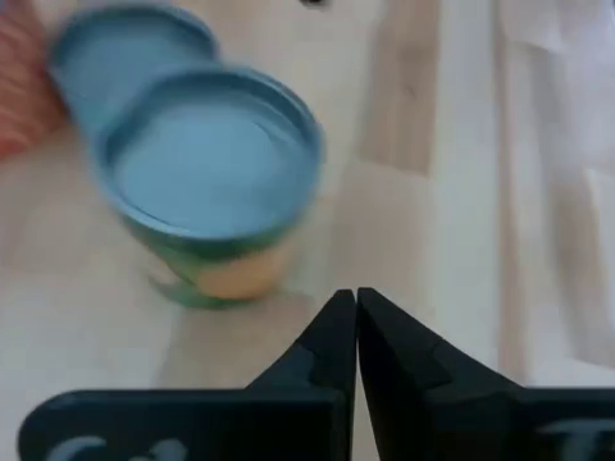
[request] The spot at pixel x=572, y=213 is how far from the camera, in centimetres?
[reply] About 20.2 centimetres
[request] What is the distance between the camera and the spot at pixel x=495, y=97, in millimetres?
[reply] About 237 millimetres
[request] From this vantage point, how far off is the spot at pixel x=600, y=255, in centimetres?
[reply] About 19.2 centimetres
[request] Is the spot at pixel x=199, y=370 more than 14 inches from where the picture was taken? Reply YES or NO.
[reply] NO
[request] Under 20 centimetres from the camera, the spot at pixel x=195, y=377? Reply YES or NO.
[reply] YES
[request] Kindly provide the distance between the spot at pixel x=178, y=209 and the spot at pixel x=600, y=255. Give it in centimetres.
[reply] About 19.2 centimetres
